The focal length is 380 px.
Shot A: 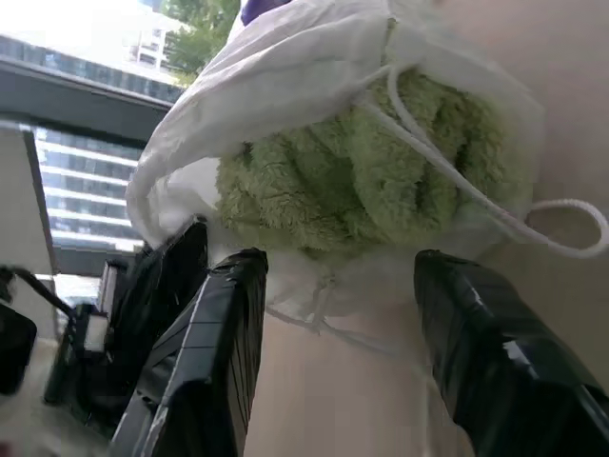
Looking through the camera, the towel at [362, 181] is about 11.5 centimetres away.
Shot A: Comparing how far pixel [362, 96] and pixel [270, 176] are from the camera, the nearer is pixel [362, 96].
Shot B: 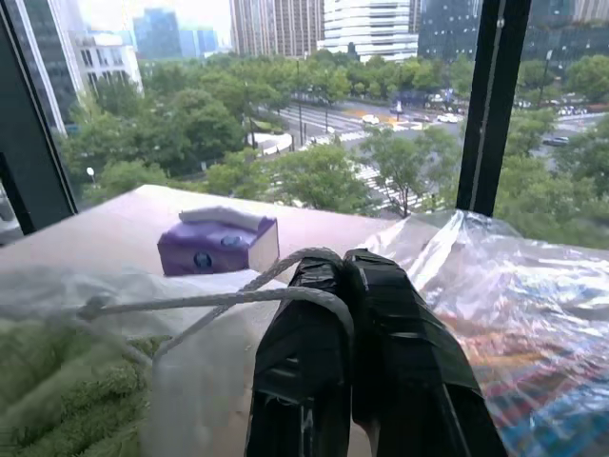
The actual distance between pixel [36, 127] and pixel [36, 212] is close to 22.3 centimetres.
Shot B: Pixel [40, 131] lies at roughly 97.4 centimetres from the camera.
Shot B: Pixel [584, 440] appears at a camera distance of 18.4 centimetres.
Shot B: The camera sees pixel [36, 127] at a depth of 96.4 centimetres.
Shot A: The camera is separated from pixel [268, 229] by 14.8 centimetres.
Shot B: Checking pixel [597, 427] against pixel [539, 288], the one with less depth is pixel [597, 427].
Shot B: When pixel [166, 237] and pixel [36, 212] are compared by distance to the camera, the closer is pixel [166, 237].
